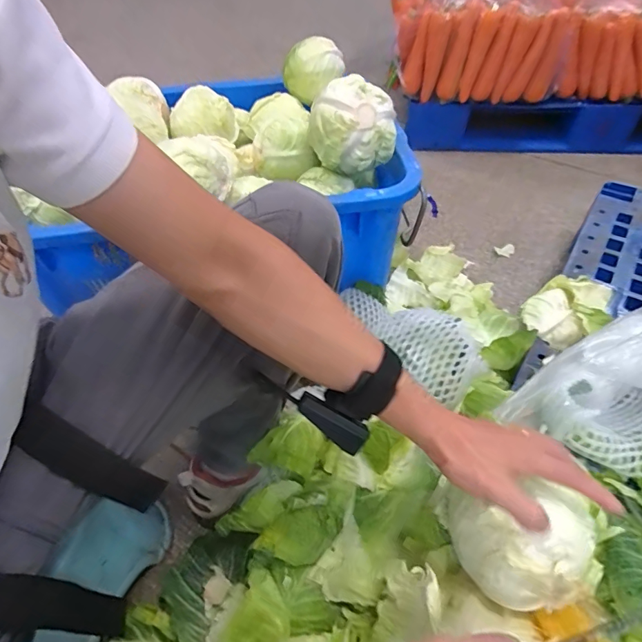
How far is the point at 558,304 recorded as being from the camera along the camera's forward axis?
0.697m

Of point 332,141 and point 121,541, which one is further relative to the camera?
point 332,141

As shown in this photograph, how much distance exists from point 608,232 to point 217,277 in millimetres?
875

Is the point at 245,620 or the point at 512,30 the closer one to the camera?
the point at 245,620

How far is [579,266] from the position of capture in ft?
2.621

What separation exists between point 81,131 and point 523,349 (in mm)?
649

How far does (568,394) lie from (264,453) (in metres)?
0.373

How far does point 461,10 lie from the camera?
42.63 inches

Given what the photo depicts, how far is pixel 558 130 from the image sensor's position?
1.319 metres

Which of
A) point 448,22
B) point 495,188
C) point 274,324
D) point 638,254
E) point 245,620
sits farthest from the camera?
point 495,188

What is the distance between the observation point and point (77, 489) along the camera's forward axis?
1.090ft

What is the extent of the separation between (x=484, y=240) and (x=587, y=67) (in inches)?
25.82

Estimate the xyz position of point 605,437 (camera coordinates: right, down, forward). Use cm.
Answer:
(34.6, 14.1, 51.4)

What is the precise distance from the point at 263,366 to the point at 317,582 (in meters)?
0.277

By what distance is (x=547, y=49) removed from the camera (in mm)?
1116

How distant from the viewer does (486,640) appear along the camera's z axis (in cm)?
30.1

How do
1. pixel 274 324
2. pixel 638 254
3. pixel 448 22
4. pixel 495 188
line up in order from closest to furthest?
pixel 274 324
pixel 638 254
pixel 448 22
pixel 495 188

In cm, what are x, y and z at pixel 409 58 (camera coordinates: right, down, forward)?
(25.6, -76.4, 122.9)

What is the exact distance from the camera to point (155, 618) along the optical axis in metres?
0.534

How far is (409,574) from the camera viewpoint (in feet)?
1.229

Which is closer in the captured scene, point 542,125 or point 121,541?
point 121,541

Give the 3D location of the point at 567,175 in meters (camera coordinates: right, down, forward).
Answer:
(0.732, -0.432, 1.257)

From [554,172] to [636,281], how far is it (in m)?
0.637
